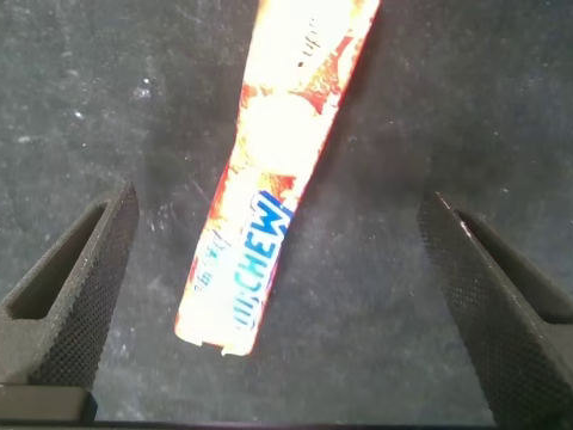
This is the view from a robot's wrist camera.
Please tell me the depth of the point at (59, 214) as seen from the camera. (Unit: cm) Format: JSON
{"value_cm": 13}
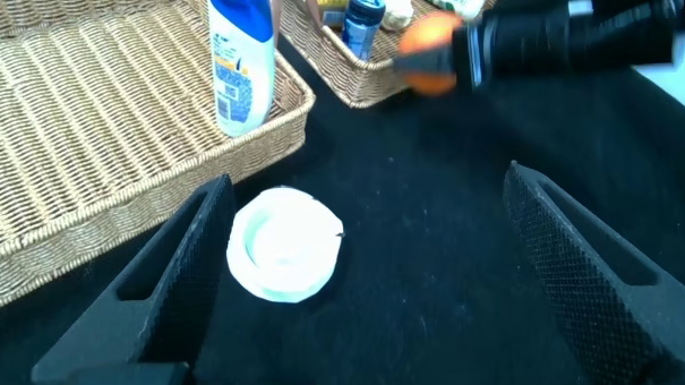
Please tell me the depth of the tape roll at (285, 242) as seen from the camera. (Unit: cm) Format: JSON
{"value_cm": 34}
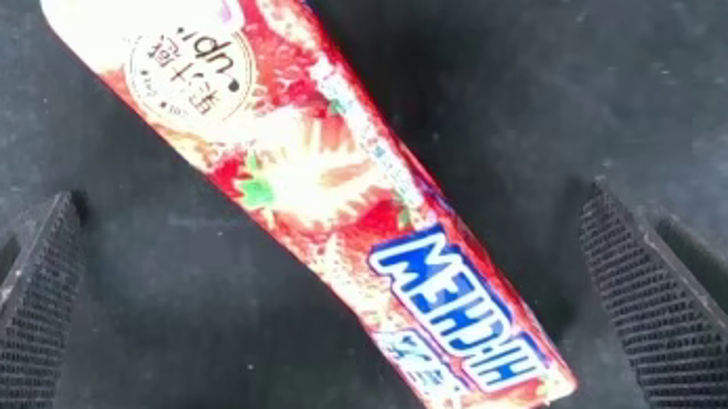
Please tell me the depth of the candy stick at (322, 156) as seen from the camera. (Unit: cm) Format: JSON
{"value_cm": 11}
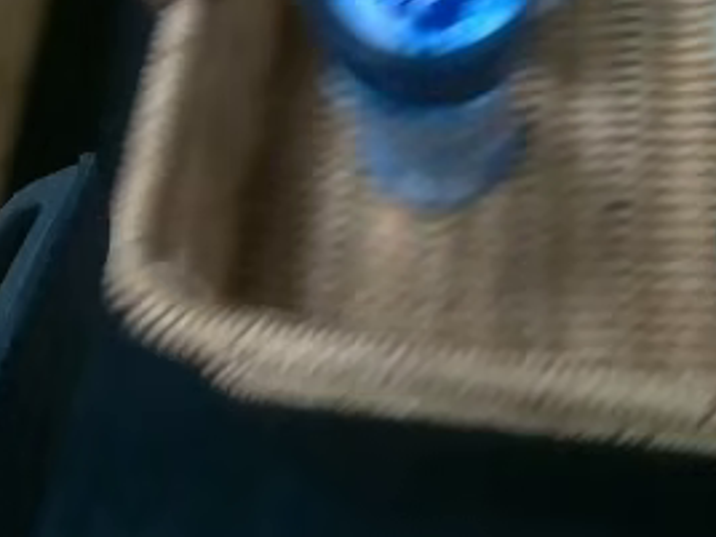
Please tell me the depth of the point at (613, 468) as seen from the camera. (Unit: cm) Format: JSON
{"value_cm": 23}
